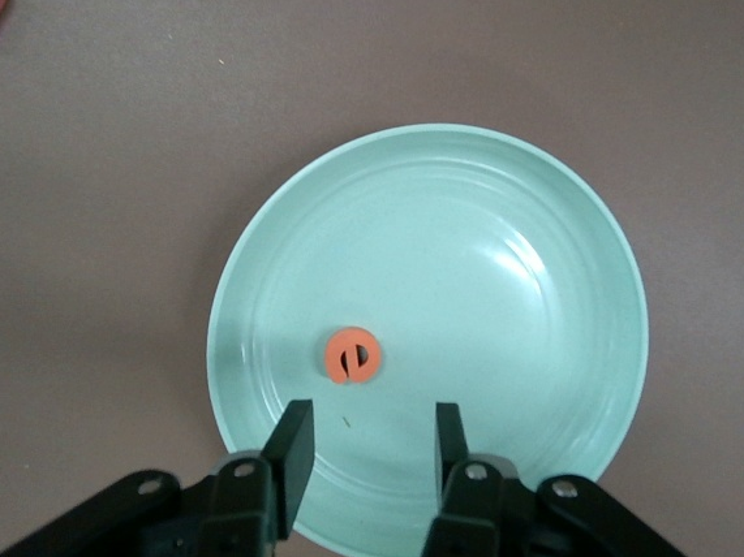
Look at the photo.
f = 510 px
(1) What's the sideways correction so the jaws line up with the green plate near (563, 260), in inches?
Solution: Right: 3.4 in
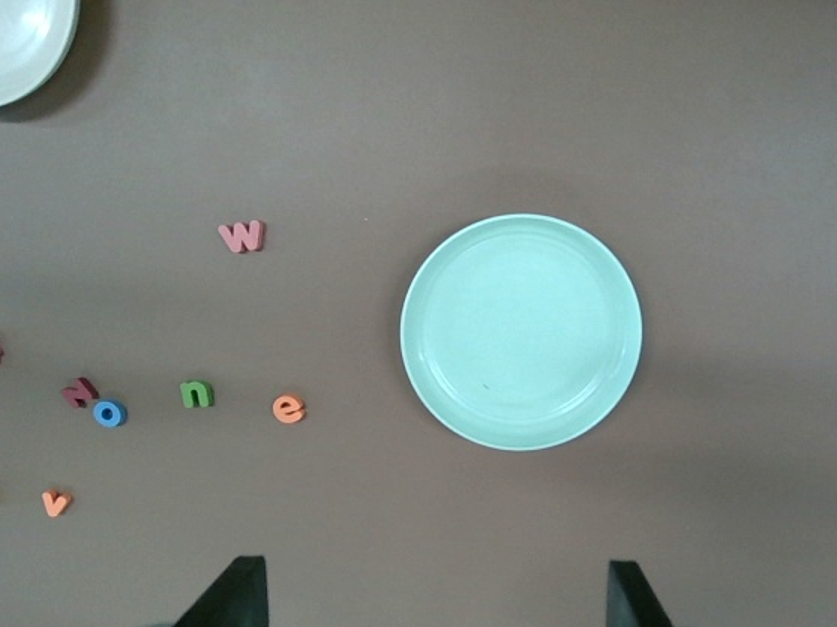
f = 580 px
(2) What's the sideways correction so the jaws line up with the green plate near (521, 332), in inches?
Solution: Right: 1.9 in
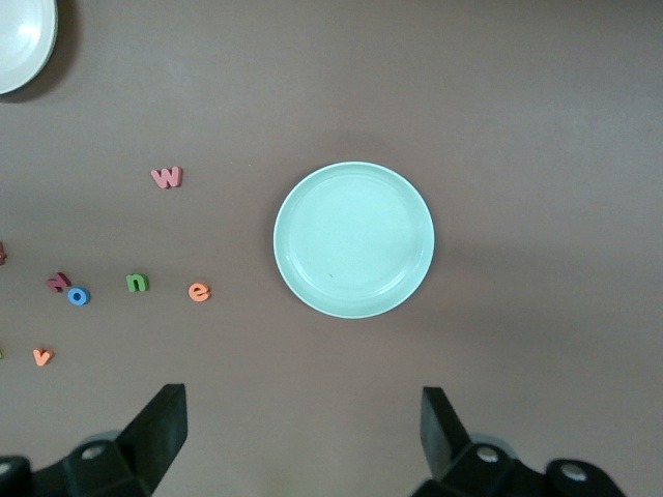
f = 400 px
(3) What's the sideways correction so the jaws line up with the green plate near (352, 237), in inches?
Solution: Right: 1.5 in
